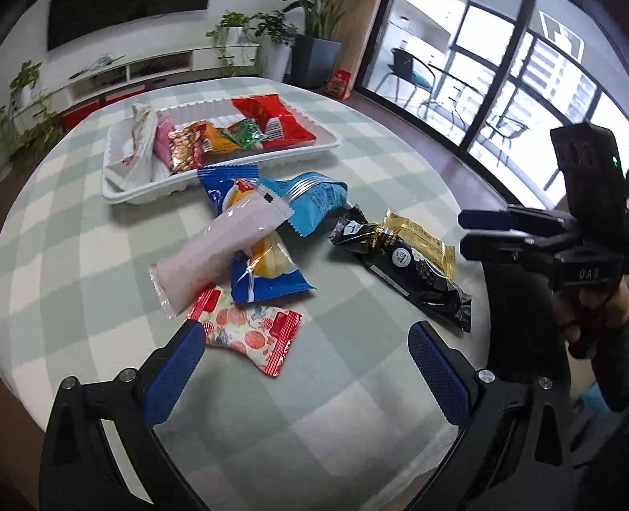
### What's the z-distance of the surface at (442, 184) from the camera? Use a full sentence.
Measured from the camera, the surface at (442, 184) is 37.4 centimeters away.

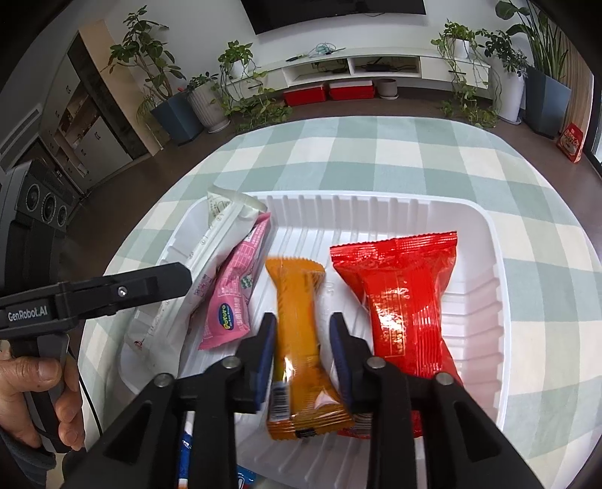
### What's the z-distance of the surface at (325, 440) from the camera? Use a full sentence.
Measured from the camera, the surface at (325, 440) is 10.7 centimeters away.

